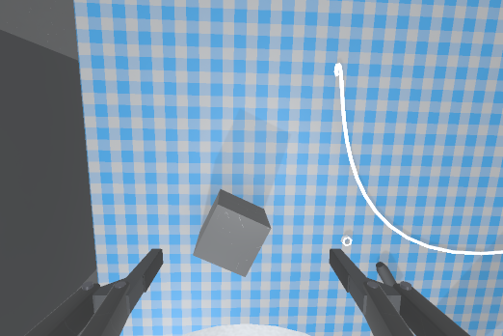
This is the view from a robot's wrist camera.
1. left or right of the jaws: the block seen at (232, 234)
left
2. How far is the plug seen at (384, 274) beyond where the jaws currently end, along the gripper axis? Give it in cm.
11.5 cm
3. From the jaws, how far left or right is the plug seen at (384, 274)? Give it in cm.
15.4 cm to the right
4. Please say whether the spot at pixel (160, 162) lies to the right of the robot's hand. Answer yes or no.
no
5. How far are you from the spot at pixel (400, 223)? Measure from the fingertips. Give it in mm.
217 mm
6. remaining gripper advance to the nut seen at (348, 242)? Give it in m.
0.122 m
